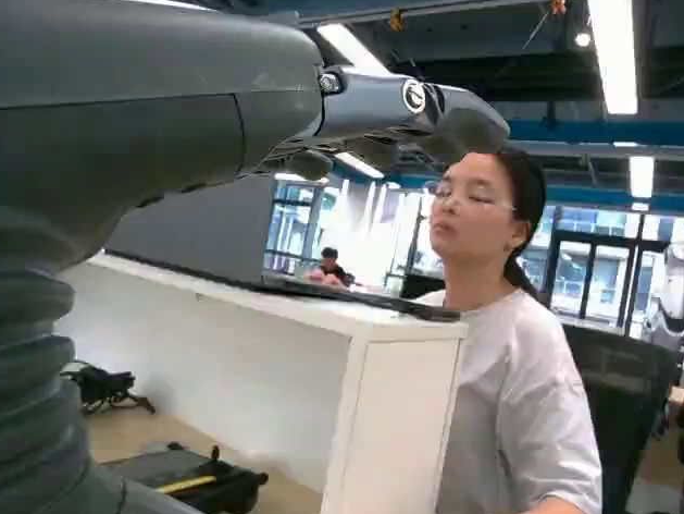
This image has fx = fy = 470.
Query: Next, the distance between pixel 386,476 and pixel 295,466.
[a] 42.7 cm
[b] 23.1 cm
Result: [b] 23.1 cm
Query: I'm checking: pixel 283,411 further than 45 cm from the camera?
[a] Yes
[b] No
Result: [a] Yes
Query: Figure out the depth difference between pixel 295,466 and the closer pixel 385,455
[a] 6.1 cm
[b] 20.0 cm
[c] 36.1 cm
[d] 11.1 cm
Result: [b] 20.0 cm
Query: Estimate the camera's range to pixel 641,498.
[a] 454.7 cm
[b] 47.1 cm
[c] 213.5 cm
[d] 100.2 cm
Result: [c] 213.5 cm
